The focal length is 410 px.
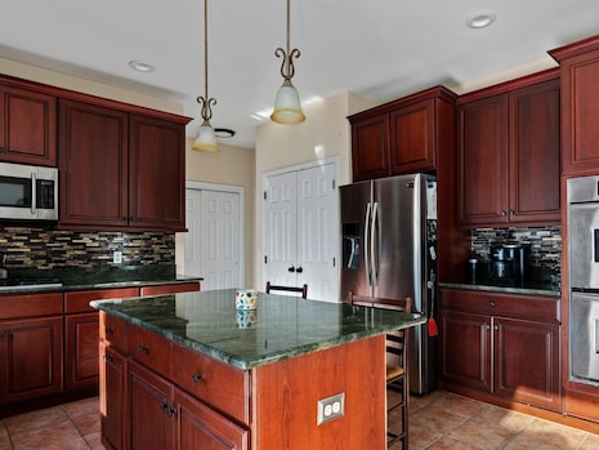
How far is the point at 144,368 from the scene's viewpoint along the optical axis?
5.90 ft

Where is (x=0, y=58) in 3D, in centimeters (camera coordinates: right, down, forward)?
(-233, -130, 347)

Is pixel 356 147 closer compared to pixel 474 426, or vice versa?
pixel 474 426

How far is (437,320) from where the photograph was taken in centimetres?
317

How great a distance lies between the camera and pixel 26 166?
3312mm

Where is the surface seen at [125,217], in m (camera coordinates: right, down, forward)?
(-1.52, -0.06, 3.77)

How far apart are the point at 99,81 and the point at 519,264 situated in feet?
13.0

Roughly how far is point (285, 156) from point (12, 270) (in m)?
2.72

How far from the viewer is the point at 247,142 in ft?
20.1

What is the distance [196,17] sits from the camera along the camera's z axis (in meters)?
2.83

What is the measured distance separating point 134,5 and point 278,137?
7.51ft

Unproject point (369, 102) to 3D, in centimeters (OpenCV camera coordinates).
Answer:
(73, -126, 425)

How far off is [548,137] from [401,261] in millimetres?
1405

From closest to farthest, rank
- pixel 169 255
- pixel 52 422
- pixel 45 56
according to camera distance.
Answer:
pixel 52 422
pixel 45 56
pixel 169 255

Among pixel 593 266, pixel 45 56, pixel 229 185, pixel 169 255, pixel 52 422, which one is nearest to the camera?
pixel 593 266

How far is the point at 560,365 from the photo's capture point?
99.3 inches

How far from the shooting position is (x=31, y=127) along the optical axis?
337cm

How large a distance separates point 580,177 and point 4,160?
4020 mm

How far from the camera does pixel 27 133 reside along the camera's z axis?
3350mm

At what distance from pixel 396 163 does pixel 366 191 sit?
1.21 feet

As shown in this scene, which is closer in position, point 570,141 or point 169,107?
point 570,141

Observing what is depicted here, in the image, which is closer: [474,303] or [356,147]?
[474,303]

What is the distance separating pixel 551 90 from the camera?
2860 mm
